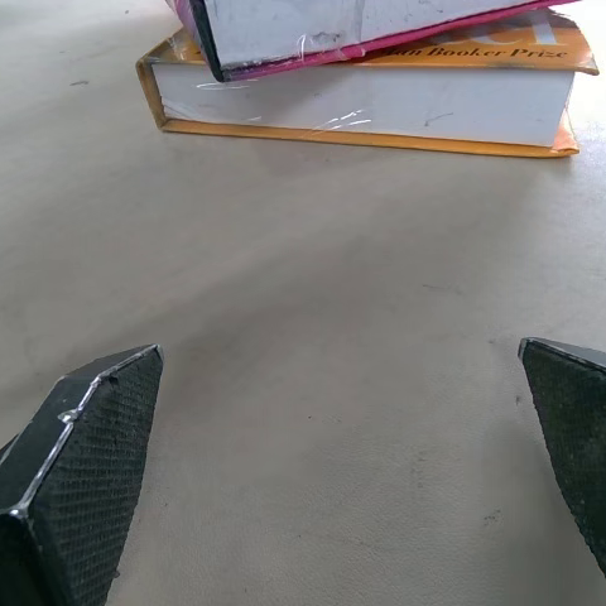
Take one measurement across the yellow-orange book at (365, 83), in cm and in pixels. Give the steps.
True span ≈ 15.2 cm
Edges: (142, 83), (571, 83)
Span in pixels = 571 − 142 = 429 px
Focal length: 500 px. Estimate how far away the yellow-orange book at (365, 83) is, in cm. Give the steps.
Depth = focal length × true span ÷ span in pixels = 500 × 15.2 ÷ 429 = 17.7 cm
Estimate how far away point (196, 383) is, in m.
0.113
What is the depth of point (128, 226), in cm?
16.0
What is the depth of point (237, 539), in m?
0.089
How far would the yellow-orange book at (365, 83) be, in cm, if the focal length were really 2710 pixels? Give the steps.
Depth = focal length × true span ÷ span in pixels = 2710 × 15.2 ÷ 429 = 96.0 cm
